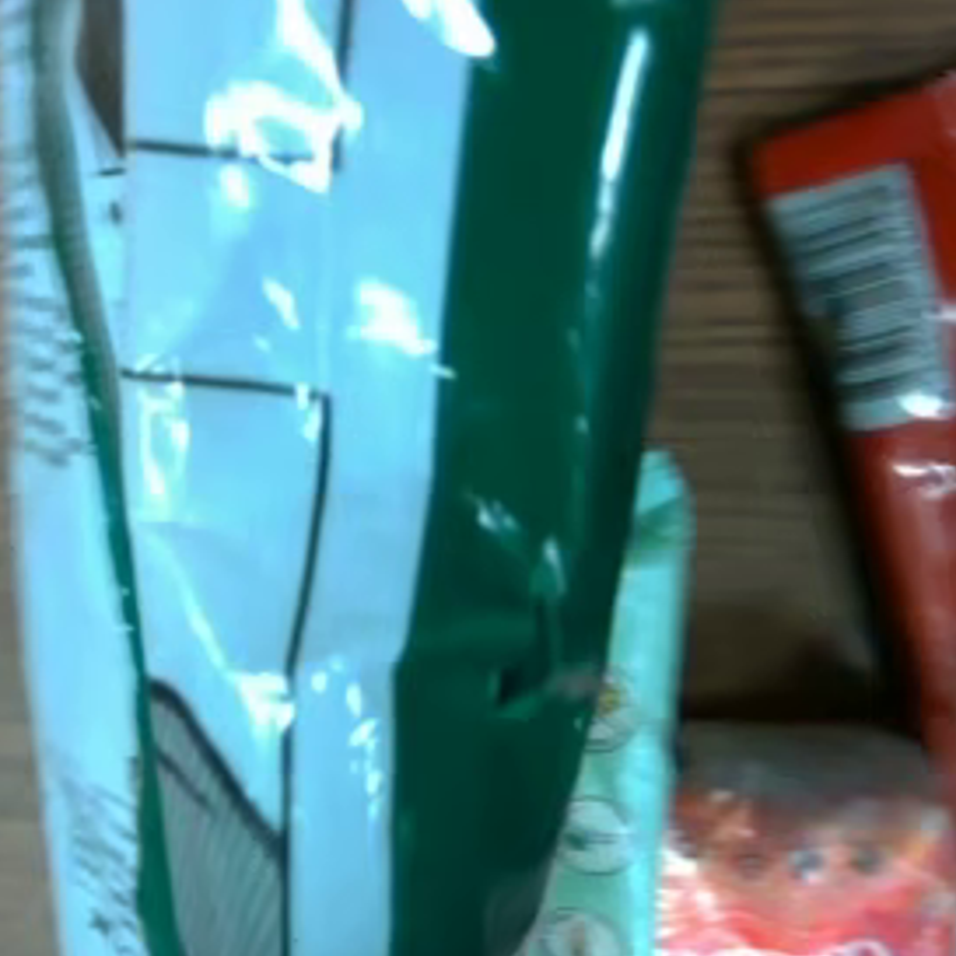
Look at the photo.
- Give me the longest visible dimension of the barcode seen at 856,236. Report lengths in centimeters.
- 3.2 cm.
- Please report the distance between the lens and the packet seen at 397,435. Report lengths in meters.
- 0.061 m.
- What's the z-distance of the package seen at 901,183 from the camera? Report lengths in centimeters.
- 14.1 cm.
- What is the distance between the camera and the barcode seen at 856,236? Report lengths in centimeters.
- 14.3 cm.
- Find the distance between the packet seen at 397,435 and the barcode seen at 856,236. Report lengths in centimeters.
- 10.8 cm.
